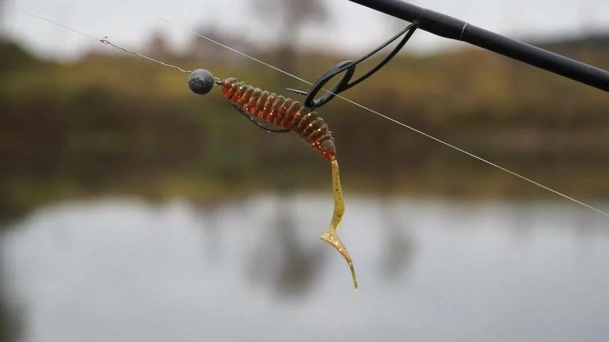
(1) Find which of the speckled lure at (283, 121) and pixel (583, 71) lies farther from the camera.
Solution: The speckled lure at (283, 121).
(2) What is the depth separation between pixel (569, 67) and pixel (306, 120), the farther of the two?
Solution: 25 mm.
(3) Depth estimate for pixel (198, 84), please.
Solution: 183 mm.
